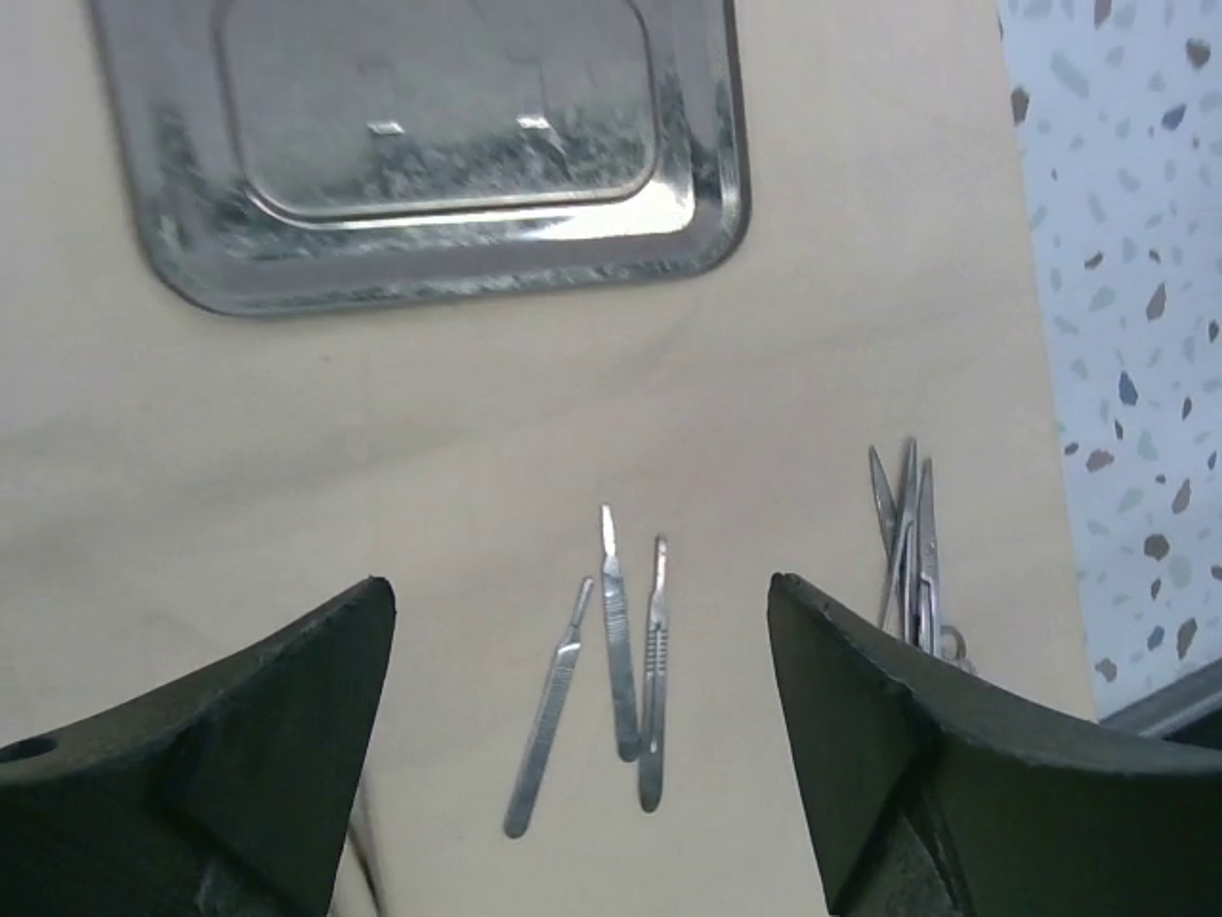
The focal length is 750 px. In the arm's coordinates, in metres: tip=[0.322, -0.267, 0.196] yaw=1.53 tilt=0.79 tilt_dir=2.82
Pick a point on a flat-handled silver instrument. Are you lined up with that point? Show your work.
Flat-handled silver instrument: at (613, 577)
Where the gripper would land, going straight down: (484, 486)
Gap right in the image: about 0.058 m
Gap up in the image: about -0.044 m
Image right, in the arm's axes = (cos(yaw), sin(yaw)) = (cos(1.53), sin(1.53)) = (0.041, 0.999)
Image up, in the arm's axes = (-sin(yaw), cos(yaw)) = (-0.999, 0.041)
Move = gap right * image right + gap up * image up = 0.058 * (0.041, 0.999) + (-0.044) * (-0.999, 0.041) = (0.046, 0.056) m
Target = tip + move = (0.322, -0.267) + (0.046, 0.056) = (0.368, -0.211) m
Length of the move = sqrt(0.046^2 + 0.056^2) = 0.072 m
Lined up (within 0.02 m)? 0.072 >= 0.02, so no
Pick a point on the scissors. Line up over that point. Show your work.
Scissors: at (909, 533)
Where the gripper would land, going straight down: (484, 486)
Gap right in the image: about 0.217 m
Gap up in the image: about -0.031 m
Image right, in the arm's axes = (cos(yaw), sin(yaw)) = (cos(1.53), sin(1.53)) = (0.041, 0.999)
Image up, in the arm's axes = (-sin(yaw), cos(yaw)) = (-0.999, 0.041)
Move = gap right * image right + gap up * image up = 0.217 * (0.041, 0.999) + (-0.031) * (-0.999, 0.041) = (0.040, 0.216) m
Target = tip + move = (0.322, -0.267) + (0.040, 0.216) = (0.362, -0.051) m
Length of the move = sqrt(0.040^2 + 0.216^2) = 0.220 m
Lined up before moving (within 0.02 m)? 0.220 >= 0.02, so no
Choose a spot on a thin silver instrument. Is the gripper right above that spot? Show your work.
Thin silver instrument: at (541, 740)
Where the gripper would land, going straight down: (484, 486)
Gap right in the image: about 0.025 m
Gap up in the image: about -0.118 m
Image right, in the arm's axes = (cos(yaw), sin(yaw)) = (cos(1.53), sin(1.53)) = (0.041, 0.999)
Image up, in the arm's axes = (-sin(yaw), cos(yaw)) = (-0.999, 0.041)
Move = gap right * image right + gap up * image up = 0.025 * (0.041, 0.999) + (-0.118) * (-0.999, 0.041) = (0.119, 0.020) m
Target = tip + move = (0.322, -0.267) + (0.119, 0.020) = (0.441, -0.247) m
Length of the move = sqrt(0.119^2 + 0.020^2) = 0.121 m
Lined up (within 0.02 m)? 0.121 >= 0.02, so no
